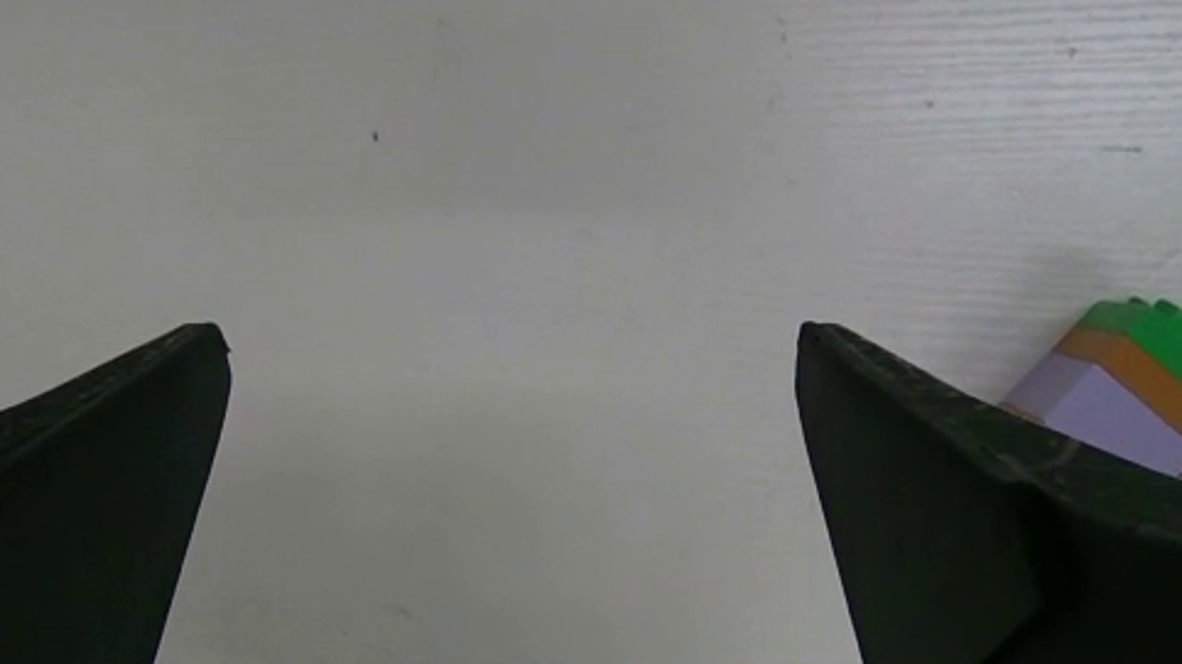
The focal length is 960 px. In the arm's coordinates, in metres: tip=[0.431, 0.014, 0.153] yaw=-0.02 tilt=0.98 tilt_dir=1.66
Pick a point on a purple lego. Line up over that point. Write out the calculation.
Purple lego: pixel (1070, 395)
Spot straight below the gripper: (601, 329)
Error right in the image ≈ 0.118 m
Error up in the image ≈ -0.017 m
Image right, in the arm's axes = (cos(yaw), sin(yaw)) = (cos(-0.02), sin(-0.02)) = (1.000, -0.020)
Image up, in the arm's axes = (-sin(yaw), cos(yaw)) = (0.020, 1.000)
Move = error right × image right + error up × image up = 0.118 × (1.000, -0.020) + (-0.017) × (0.020, 1.000) = (0.118, -0.019) m
New position = tip + move = (0.431, 0.014) + (0.118, -0.019) = (0.549, -0.005) m
Distance to move = √(0.118² + (-0.019)²) = 0.120 m
Already lined up (within 0.02 m)? 0.120 ≥ 0.02, so no
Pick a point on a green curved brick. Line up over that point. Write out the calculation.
Green curved brick: pixel (1158, 324)
Spot straight below the gripper: (601, 329)
Error right in the image ≈ 0.140 m
Error up in the image ≈ 0.001 m
Image right, in the arm's axes = (cos(yaw), sin(yaw)) = (cos(-0.02), sin(-0.02)) = (1.000, -0.020)
Image up, in the arm's axes = (-sin(yaw), cos(yaw)) = (0.020, 1.000)
Move = error right × image right + error up × image up = 0.140 × (1.000, -0.020) + 0.001 × (0.020, 1.000) = (0.140, -0.002) m
New position = tip + move = (0.431, 0.014) + (0.140, -0.002) = (0.571, 0.012) m
Distance to move = √(0.140² + (-0.002)²) = 0.140 m
Already lined up (within 0.02 m)? 0.140 ≥ 0.02, so no
